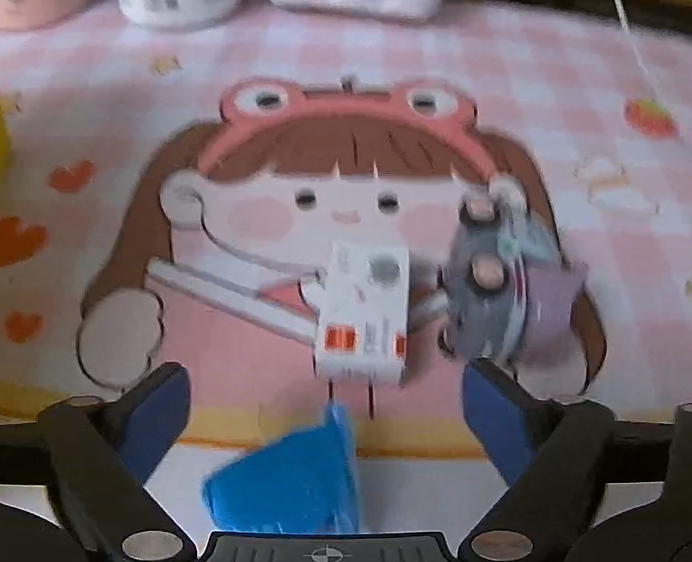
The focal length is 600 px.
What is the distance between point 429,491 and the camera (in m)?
0.183

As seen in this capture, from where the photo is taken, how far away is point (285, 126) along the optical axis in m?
0.303

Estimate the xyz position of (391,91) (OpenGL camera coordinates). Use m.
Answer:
(0.026, 0.108, -0.328)

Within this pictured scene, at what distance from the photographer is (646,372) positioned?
0.213 m

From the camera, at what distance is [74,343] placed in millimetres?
211

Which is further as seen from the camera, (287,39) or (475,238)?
(287,39)

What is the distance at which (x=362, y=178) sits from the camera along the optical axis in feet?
0.914

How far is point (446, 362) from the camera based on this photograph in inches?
8.47

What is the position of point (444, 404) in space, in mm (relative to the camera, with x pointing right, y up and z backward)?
(34, -43, -204)

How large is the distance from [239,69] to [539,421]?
29.7 cm

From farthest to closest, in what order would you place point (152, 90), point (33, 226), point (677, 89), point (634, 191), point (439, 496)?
point (677, 89) → point (152, 90) → point (634, 191) → point (33, 226) → point (439, 496)

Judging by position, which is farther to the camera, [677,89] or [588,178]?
[677,89]

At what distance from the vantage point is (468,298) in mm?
193

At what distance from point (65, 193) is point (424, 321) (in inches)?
7.04

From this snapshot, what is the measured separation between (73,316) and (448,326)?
145mm

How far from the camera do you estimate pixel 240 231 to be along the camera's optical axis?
253 mm

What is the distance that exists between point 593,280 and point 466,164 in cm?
8.8

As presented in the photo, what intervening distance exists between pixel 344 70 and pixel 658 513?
321 mm

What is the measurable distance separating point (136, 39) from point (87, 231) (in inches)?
7.20

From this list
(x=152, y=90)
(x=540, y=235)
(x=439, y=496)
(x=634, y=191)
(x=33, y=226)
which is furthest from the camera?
(x=152, y=90)

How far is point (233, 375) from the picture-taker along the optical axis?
208 mm

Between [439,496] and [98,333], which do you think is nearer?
[439,496]

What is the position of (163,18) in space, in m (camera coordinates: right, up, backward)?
(-0.123, 0.174, -0.358)
